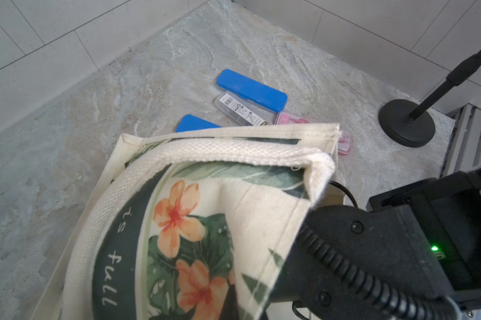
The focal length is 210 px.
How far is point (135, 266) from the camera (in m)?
0.125
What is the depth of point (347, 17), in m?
0.529
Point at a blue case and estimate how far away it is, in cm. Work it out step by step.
Pixel: (253, 91)
Edges: (218, 76), (284, 105)
Span in pixels = √((284 − 218)² + (105 − 76)²) = 72 px
True span ≈ 16.0 cm
Distance = focal length × true span ÷ span in pixels = 210 × 16.0 ÷ 72 = 46.7 cm
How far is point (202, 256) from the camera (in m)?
0.108
